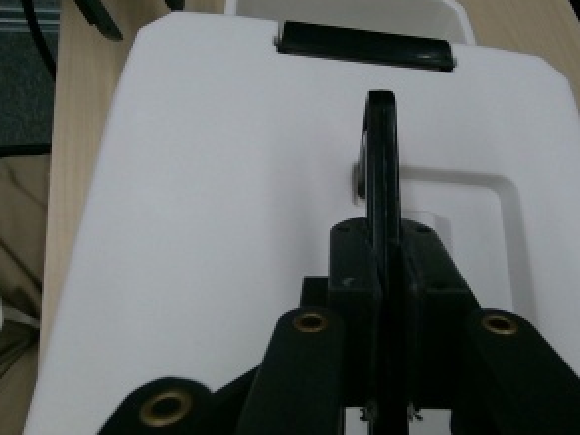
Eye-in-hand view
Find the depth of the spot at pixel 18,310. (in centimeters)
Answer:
43.7 cm.
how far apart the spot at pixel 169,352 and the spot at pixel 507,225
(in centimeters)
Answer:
roughly 11.0 cm
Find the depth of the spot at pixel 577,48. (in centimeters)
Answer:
Approximately 50.3 cm.
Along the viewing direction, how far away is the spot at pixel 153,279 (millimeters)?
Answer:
Close to 114 mm.
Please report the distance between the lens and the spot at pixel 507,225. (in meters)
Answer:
I'd say 0.138 m.
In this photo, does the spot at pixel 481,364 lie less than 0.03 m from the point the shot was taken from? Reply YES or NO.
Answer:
NO
